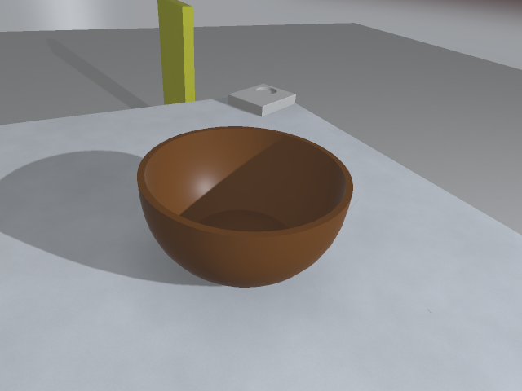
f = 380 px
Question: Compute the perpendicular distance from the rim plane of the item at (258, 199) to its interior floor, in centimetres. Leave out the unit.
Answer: 6

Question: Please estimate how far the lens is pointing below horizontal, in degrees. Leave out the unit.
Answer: 33

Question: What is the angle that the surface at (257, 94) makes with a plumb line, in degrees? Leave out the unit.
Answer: 84

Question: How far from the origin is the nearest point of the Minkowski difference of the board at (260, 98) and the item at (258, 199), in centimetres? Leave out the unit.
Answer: 20

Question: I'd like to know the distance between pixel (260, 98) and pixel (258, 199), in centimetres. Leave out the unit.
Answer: 24

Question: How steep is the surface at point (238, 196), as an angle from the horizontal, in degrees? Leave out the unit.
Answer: 49

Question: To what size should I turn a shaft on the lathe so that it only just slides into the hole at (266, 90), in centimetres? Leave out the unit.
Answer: 3

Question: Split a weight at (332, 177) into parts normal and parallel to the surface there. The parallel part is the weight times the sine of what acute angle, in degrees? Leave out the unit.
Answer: 86

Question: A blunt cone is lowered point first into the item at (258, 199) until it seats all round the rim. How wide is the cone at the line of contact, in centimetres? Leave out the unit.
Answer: 12

